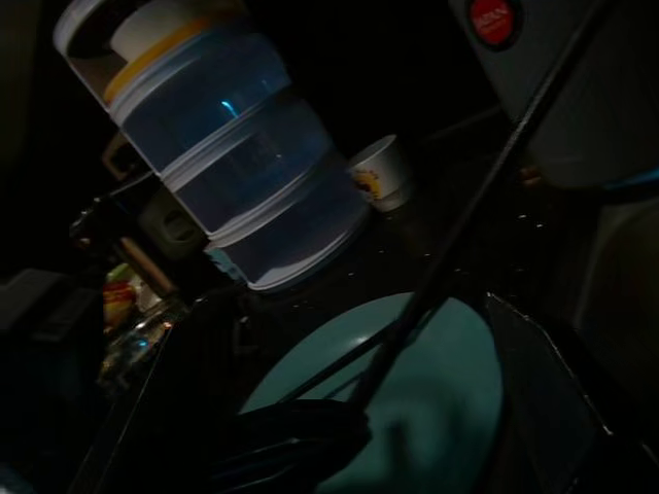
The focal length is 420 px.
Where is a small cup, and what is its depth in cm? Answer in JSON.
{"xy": [381, 174], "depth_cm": 55.4}
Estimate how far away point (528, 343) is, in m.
0.085
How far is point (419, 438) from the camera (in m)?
0.226
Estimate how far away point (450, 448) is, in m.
0.208
